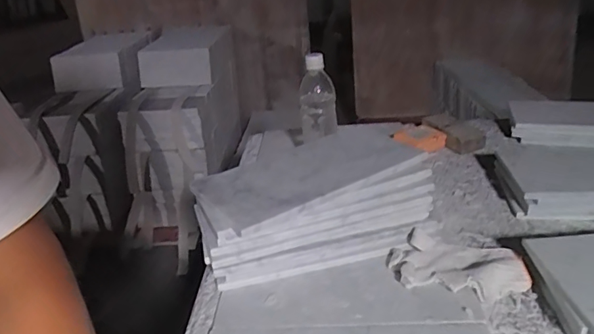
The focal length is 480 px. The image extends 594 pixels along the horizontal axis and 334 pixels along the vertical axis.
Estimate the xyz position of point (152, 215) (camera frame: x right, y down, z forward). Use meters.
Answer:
(-0.574, 0.191, 1.888)

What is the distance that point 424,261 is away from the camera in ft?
1.992

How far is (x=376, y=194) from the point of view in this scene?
643 mm

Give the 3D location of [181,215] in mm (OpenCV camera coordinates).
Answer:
(-462, 195, 1896)

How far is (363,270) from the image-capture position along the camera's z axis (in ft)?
2.019

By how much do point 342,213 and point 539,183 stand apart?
0.439 meters

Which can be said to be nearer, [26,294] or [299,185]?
[26,294]

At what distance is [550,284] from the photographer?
521 millimetres

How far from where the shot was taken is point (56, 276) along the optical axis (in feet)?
1.069

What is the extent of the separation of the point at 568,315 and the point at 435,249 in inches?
6.69

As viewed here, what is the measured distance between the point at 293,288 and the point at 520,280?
0.274 metres

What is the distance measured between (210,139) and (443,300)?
1.615 metres

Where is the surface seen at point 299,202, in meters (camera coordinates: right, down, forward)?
(0.003, 0.044, 0.592)

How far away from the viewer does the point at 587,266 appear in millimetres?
512

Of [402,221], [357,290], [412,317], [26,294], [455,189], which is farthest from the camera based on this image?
[455,189]

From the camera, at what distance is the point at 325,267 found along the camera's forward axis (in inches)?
24.77

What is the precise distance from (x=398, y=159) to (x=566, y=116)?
48.4cm

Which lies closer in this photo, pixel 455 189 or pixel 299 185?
pixel 299 185

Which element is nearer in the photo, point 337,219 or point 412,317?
point 412,317

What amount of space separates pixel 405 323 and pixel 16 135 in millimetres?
422

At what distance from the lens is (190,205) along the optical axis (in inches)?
74.48

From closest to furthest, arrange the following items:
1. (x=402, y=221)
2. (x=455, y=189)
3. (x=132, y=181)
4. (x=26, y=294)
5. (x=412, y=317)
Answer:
1. (x=26, y=294)
2. (x=412, y=317)
3. (x=402, y=221)
4. (x=455, y=189)
5. (x=132, y=181)

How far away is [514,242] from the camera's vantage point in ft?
2.096
